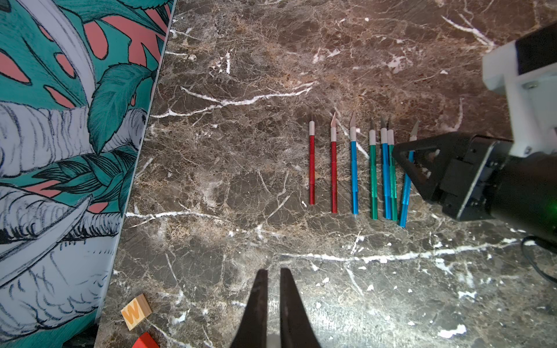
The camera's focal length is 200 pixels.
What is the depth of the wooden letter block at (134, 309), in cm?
28.6
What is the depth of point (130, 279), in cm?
30.2
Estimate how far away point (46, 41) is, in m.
0.244
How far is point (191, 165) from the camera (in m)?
0.318
